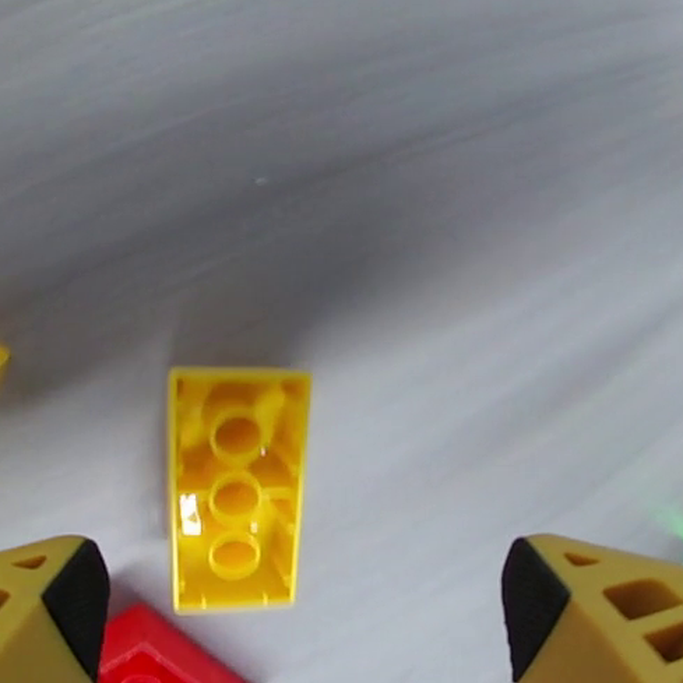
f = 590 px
Question: What left-right shift would put the TCP in line with the upturned yellow brick at (238, 486)?
Answer: Left by 13 mm.

Question: How much approach distance remains between the fingertips and the upturned yellow brick at (238, 486)?
Answer: 37 mm.

